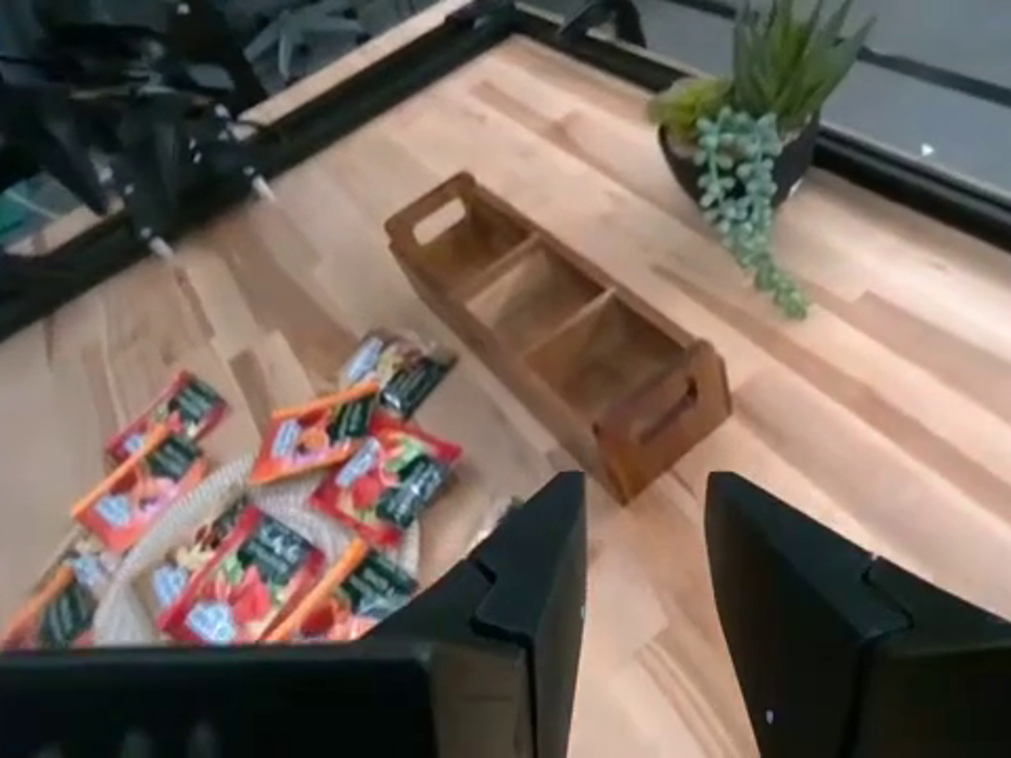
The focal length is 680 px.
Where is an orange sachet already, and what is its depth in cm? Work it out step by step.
Location: (314, 434)
Endpoints: (260, 454), (373, 414)
Size in pixels = sqrt((373 - 260)^2 + (454 - 414)^2) = 120 px
Real size ≈ 7.4 cm
Depth = focal length * real size / size in pixels = 680 * 7.4 / 120 = 41.9 cm
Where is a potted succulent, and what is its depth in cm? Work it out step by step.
Location: (736, 123)
Endpoints: (652, 119), (812, 157)
Size in pixels = sqrt((812 - 652)^2 + (157 - 119)^2) = 164 px
Real size ≈ 10.2 cm
Depth = focal length * real size / size in pixels = 680 * 10.2 / 164 = 42.3 cm
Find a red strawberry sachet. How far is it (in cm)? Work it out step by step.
Location: (375, 493)
Endpoints: (350, 526), (422, 430)
Size in pixels = sqrt((422 - 350)^2 + (526 - 430)^2) = 120 px
Real size ≈ 6.5 cm
Depth = focal length * real size / size in pixels = 680 * 6.5 / 120 = 36.8 cm
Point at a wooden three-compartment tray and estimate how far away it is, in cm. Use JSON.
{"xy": [601, 356], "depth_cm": 39.4}
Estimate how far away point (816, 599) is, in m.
0.066
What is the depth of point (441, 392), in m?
0.430
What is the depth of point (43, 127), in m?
0.399
